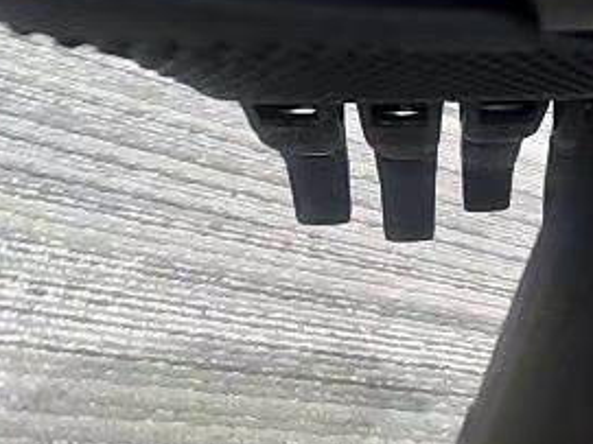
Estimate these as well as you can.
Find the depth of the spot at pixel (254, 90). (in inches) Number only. 3.7
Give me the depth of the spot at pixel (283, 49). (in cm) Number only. 7.7
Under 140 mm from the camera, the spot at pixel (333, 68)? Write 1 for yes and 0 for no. 1
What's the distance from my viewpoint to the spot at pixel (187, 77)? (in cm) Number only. 9.1
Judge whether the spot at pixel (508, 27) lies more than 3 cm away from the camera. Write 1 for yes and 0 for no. 1
